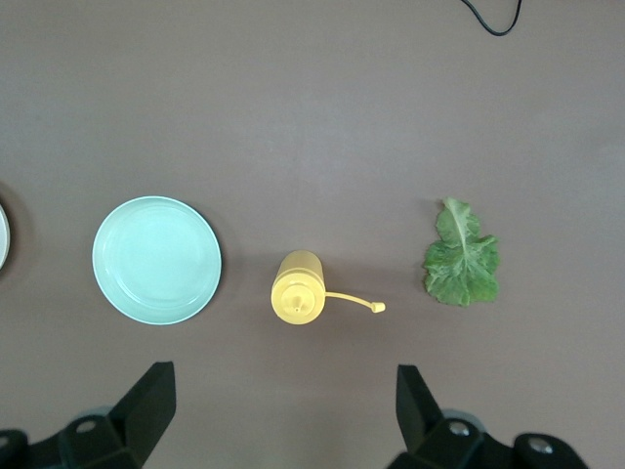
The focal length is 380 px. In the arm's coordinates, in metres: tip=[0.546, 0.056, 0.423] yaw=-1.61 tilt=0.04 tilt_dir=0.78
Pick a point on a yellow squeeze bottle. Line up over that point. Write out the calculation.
Yellow squeeze bottle: at (297, 287)
Where the gripper would land: (314, 250)
Offset right in the image ≈ -0.015 m
Offset up in the image ≈ -0.021 m
Image right, in the arm's axes = (cos(yaw), sin(yaw)) = (cos(-1.61), sin(-1.61)) = (-0.039, -0.999)
Image up, in the arm's axes = (-sin(yaw), cos(yaw)) = (0.999, -0.039)
Move = offset right × image right + offset up × image up = -0.015 × (-0.039, -0.999) + (-0.021) × (0.999, -0.039) = (-0.020, 0.016) m
New position = tip + move = (0.546, 0.056) + (-0.020, 0.016) = (0.526, 0.072) m
Length of the move = √((-0.020)² + 0.016²) = 0.026 m
Lined up before moving (within 0.02 m)? 0.026 ≥ 0.02, so no
